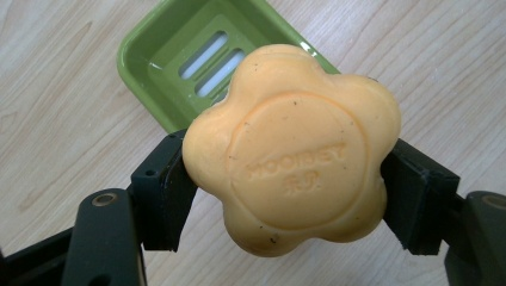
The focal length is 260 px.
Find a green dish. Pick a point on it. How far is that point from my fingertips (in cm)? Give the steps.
Where the fingertips would meet: at (276, 147), depth ≈ 11.2 cm
Green dish: at (179, 66), depth ≈ 17.5 cm
Forward = object depth − fingertip depth = 17.5 − 11.2 = 6.3 cm
Right of the fingertips ≈ -5.9 cm
Down from the fingertips ≈ -5.4 cm
Distance = √(forward² + right² + down²) = √(6.3² + (-5.9)² + (-5.4)²) = 10.2 cm
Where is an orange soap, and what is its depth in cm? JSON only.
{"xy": [291, 148], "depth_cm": 5.9}
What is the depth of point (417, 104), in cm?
16.6
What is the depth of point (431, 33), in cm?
16.7
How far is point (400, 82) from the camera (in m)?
0.168
